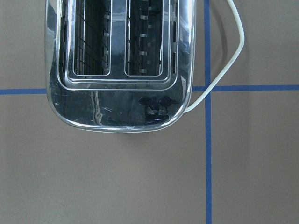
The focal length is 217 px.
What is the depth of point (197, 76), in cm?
39.8
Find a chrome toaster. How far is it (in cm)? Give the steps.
Position in the image: (118, 60)
Edge pixels: (45, 66), (193, 66)
Span in the image = 193 − 45 = 148 px
True span ≈ 15.1 cm
Distance = focal length × true span / span in the image = 217 × 15.1 / 148 = 22.1 cm
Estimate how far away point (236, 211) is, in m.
0.392
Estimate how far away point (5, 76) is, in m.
0.415
